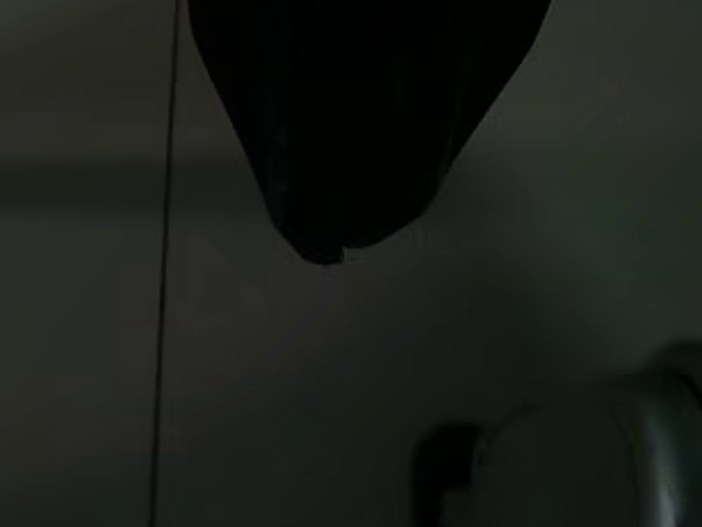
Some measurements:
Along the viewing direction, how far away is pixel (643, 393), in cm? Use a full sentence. The range from the camera to pixel (643, 393) is 22.8 cm.
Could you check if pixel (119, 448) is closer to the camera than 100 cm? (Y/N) Y.
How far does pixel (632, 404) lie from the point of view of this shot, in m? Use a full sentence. Measured from the camera, pixel (632, 404) is 0.228 m away.
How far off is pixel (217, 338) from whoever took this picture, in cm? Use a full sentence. The camera is separated from pixel (217, 338) by 60.5 cm.
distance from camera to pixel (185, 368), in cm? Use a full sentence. Measured from the camera, pixel (185, 368) is 59.6 cm away.
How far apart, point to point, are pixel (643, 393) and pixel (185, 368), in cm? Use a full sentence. The estimated distance from pixel (185, 368) to pixel (643, 393) is 41.3 cm.
